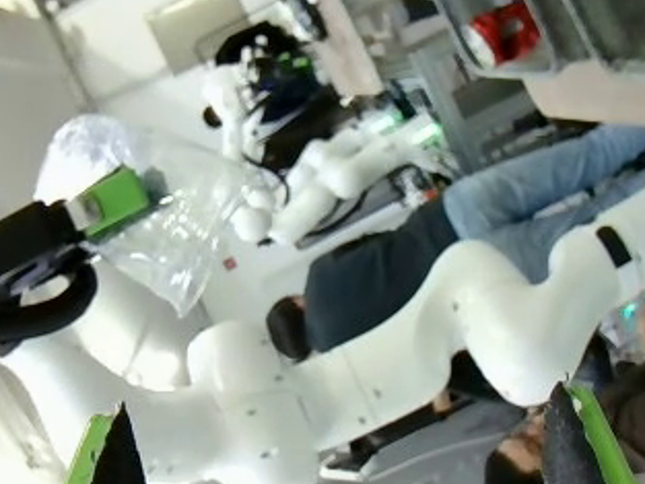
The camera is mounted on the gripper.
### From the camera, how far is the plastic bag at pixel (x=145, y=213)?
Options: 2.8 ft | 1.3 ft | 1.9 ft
1.3 ft

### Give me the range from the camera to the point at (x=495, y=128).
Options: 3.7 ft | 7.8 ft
7.8 ft

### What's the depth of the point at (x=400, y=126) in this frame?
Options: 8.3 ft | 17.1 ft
8.3 ft

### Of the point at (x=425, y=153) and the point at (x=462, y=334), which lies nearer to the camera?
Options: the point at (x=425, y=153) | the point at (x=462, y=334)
the point at (x=462, y=334)

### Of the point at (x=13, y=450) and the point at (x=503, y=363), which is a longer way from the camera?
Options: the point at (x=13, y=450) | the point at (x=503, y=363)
the point at (x=13, y=450)

